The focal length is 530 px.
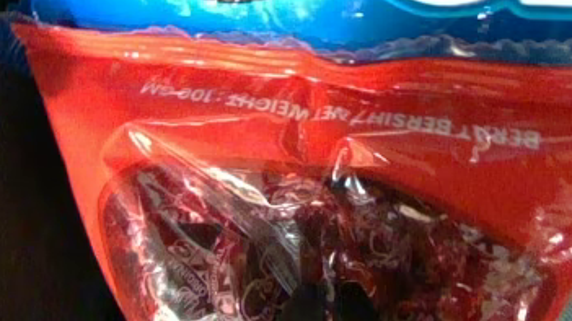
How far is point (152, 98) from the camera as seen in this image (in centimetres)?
9.9

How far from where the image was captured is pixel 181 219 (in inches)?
3.95

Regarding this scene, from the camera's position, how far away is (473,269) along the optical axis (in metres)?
0.091

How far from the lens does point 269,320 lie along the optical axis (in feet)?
0.322

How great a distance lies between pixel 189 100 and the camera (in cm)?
9.7

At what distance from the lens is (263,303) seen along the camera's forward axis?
0.099 meters

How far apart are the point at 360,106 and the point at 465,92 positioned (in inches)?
0.70

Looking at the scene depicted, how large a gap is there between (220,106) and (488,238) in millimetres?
52

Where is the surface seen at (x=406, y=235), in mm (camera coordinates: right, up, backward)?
(21, -13, -91)

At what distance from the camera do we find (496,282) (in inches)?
3.61

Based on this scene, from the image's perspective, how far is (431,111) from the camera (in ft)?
0.287

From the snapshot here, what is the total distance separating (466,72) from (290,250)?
0.043m

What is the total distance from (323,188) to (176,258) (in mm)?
31

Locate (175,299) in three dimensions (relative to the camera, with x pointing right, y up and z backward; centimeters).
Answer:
(-2.0, -2.6, -10.3)

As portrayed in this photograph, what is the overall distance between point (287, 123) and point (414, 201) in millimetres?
26

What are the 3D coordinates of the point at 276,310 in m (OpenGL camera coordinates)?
(-0.002, -0.027, -0.098)

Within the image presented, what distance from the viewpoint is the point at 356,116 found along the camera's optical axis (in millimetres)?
90

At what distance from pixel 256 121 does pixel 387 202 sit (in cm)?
2.7
